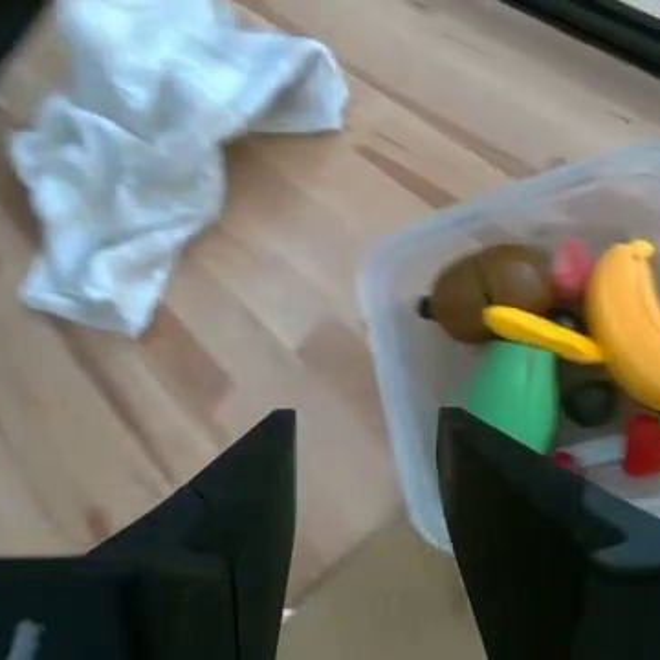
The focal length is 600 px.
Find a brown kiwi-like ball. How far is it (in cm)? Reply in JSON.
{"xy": [499, 275], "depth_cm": 31.8}
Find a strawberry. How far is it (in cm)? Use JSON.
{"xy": [659, 455], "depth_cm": 29.8}
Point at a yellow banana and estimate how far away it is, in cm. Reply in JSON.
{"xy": [655, 363], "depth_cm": 29.3}
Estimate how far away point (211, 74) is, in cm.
42.8
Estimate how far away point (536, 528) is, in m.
0.067
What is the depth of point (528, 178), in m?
0.376
